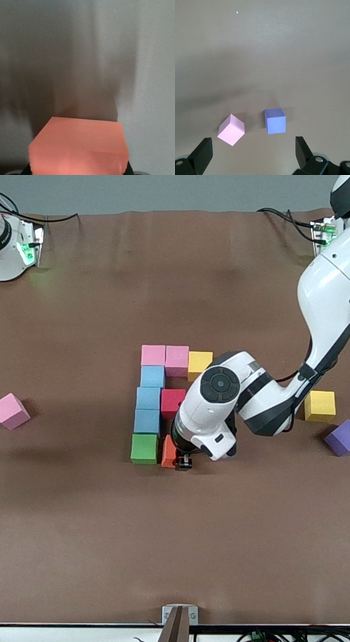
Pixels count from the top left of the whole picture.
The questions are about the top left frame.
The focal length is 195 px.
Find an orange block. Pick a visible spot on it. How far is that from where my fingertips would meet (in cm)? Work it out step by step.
Where the fingertips would meet: at (81, 167), depth ≈ 16.4 cm
Orange block: at (77, 167), depth ≈ 11.7 cm
Ahead = object depth − fingertip depth = 11.7 − 16.4 = -4.7 cm
Right of the fingertips ≈ 0.1 cm
Down from the fingertips ≈ -1.8 cm
Straight-line distance = √(ahead² + right² + down²) = √((-4.7)² + 0.1² + (-1.8)²) = 5.0 cm
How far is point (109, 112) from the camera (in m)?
0.18
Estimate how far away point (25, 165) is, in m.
0.19
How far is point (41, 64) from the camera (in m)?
0.15
